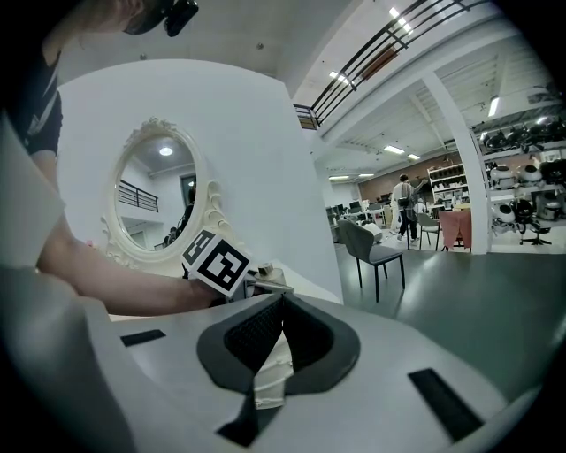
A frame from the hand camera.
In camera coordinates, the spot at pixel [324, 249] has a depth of 77.1 cm.
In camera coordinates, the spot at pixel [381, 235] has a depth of 306.7 cm.
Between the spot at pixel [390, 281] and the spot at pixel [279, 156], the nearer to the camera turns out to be the spot at pixel [279, 156].
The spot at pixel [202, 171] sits 50.7 cm from the camera.
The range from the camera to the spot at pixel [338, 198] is 405.1 cm.
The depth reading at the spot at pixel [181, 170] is 50.6 cm.
